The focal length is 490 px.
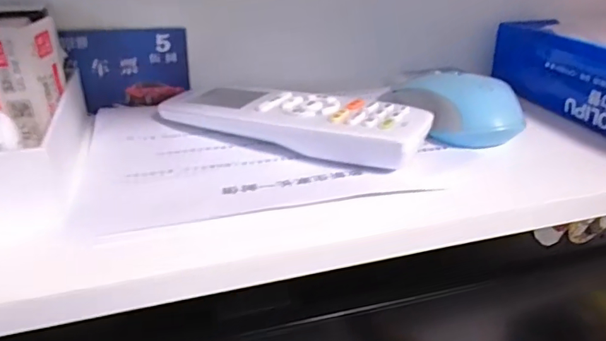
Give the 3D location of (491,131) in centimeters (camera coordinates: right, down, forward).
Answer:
(10.6, -2.2, 27.5)

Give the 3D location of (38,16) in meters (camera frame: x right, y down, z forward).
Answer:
(-0.137, -0.080, 0.253)

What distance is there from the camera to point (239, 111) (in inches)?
10.90

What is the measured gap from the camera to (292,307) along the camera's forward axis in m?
0.65

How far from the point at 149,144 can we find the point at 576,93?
266 millimetres

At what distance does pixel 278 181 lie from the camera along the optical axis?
0.795 feet

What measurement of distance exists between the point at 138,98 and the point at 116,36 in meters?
0.04

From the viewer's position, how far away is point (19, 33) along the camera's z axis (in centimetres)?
23.5

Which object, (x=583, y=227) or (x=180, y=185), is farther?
(x=583, y=227)

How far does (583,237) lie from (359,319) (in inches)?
11.32

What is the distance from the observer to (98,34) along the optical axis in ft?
0.99

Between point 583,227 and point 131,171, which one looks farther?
point 583,227

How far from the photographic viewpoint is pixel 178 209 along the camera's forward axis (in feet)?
0.73

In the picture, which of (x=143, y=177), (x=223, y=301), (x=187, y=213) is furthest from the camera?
(x=223, y=301)

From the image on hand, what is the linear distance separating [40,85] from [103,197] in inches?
2.94

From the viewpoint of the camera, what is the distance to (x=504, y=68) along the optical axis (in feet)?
1.21

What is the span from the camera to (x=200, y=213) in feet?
0.73

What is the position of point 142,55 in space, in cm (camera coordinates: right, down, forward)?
(-10.3, -7.4, 31.4)

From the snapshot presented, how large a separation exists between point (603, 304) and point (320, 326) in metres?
0.37

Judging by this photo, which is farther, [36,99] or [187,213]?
[36,99]

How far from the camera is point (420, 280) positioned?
25.66 inches

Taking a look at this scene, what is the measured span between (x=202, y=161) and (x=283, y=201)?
59 millimetres

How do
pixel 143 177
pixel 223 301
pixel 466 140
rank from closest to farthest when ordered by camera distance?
pixel 143 177, pixel 466 140, pixel 223 301
